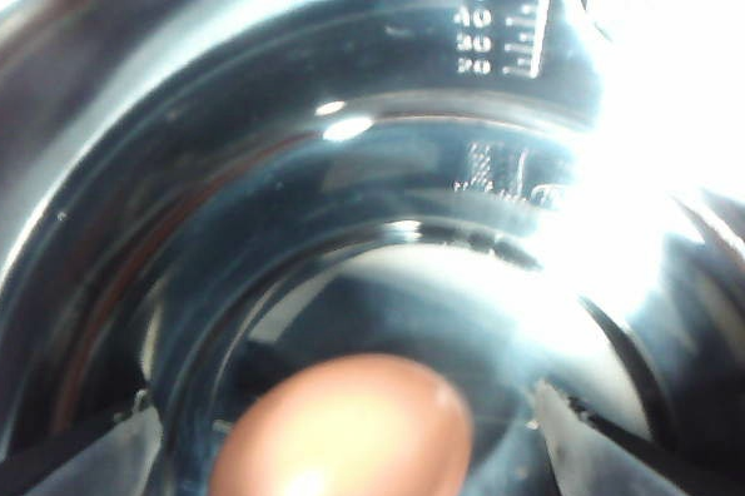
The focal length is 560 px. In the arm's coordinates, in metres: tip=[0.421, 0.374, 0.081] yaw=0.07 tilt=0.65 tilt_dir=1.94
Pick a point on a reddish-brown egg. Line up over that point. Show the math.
Reddish-brown egg: pixel (341, 461)
Where the gripper would land: (353, 408)
Error right in the image ≈ 0.004 m
Error up in the image ≈ -0.011 m
Image right, in the arm's axes = (cos(yaw), sin(yaw)) = (cos(0.07), sin(0.07)) = (0.998, 0.070)
Image up, in the arm's axes = (-sin(yaw), cos(yaw)) = (-0.070, 0.998)
Move = error right × image right + error up × image up = 0.004 × (0.998, 0.070) + (-0.011) × (-0.070, 0.998) = (0.005, -0.011) m
Goal = tip + move = (0.421, 0.374) + (0.005, -0.011) = (0.426, 0.363) m
Distance to move = √(0.005² + (-0.011)²) = 0.012 m
Already lined up (within 0.02 m)? 0.012 < 0.02, so yes
